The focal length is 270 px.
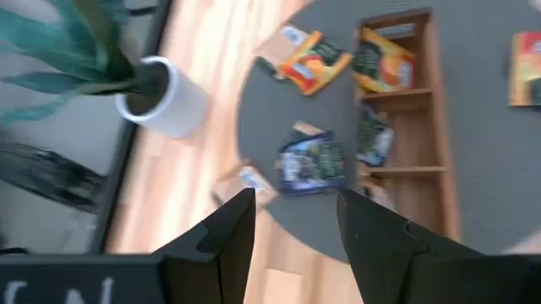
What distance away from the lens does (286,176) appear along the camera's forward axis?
32.1cm

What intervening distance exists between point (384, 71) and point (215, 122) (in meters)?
0.232

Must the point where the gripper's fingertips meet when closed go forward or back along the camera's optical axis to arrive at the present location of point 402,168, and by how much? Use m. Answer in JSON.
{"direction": "forward", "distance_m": 0.138}

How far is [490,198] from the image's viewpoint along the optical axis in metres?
0.260

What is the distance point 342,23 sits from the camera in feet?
1.195

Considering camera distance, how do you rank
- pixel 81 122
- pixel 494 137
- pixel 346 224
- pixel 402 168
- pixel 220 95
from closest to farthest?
pixel 346 224 < pixel 402 168 < pixel 494 137 < pixel 220 95 < pixel 81 122

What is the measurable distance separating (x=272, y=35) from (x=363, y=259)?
382mm

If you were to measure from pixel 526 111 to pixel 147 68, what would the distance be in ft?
1.349

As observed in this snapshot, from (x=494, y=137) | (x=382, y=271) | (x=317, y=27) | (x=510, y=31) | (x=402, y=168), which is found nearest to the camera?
(x=382, y=271)

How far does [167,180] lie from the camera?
398 mm

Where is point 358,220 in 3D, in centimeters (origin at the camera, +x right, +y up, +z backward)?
(2.7, -2.0, -8.4)

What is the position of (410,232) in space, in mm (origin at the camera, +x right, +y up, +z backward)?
(34, -20, -68)

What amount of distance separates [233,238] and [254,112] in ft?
1.035

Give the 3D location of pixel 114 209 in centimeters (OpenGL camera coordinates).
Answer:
(-24.0, -8.3, -41.2)

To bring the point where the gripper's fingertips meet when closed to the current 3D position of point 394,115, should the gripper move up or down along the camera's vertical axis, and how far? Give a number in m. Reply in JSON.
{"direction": "up", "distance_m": 0.062}

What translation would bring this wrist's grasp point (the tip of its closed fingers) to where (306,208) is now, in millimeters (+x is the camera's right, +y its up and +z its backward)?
(29, -43, -207)

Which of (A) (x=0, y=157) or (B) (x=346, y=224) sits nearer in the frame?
(B) (x=346, y=224)

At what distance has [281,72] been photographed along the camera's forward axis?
36.7cm

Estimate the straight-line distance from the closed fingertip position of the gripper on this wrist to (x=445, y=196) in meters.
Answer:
0.185

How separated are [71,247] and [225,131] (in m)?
1.689

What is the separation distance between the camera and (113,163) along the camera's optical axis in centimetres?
42.1

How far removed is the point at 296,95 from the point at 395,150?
0.466ft

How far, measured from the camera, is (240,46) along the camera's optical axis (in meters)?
0.417

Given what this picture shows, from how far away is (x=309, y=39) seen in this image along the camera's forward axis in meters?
0.369

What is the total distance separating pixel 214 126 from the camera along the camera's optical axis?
39.5 centimetres

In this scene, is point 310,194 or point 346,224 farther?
point 310,194

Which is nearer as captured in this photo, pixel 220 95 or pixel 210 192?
pixel 210 192
